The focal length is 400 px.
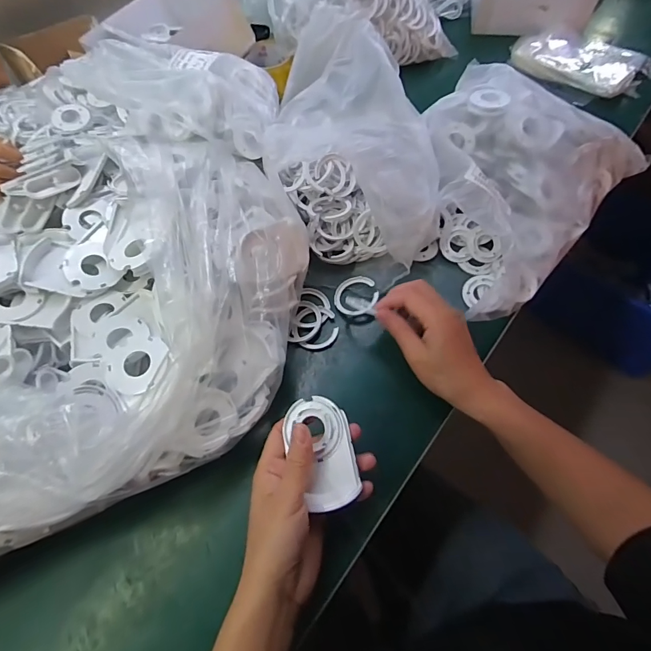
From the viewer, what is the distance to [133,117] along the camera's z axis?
43.5 cm

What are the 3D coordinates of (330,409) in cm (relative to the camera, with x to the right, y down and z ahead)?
(0.3, 6.8, 34.0)

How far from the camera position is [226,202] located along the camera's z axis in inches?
14.98

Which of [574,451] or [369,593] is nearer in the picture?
[574,451]

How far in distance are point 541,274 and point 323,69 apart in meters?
0.362

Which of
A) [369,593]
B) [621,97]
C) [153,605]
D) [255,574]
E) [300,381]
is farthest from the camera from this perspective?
[621,97]

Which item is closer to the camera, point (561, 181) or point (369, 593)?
point (561, 181)

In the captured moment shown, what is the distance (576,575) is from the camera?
0.509m

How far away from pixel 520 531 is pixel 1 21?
6.205 feet

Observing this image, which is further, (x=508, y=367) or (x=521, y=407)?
(x=508, y=367)

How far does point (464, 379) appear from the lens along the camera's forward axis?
1.209 feet

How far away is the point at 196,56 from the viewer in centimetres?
46.7

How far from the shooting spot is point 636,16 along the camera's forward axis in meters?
0.801

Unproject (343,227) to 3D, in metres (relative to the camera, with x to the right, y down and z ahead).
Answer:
(0.022, -0.121, 0.468)

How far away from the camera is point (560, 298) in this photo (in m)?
1.192

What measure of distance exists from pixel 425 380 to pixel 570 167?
293 millimetres

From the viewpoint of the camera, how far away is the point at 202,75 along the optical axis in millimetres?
432

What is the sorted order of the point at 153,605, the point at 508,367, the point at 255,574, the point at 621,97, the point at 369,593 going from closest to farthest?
the point at 255,574
the point at 153,605
the point at 369,593
the point at 621,97
the point at 508,367

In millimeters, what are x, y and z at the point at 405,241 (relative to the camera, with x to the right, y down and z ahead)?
(87, -95, 429)

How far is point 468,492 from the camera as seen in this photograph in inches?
22.87

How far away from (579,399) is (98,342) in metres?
1.328

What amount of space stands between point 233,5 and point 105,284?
0.499 meters

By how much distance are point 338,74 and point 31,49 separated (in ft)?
4.303
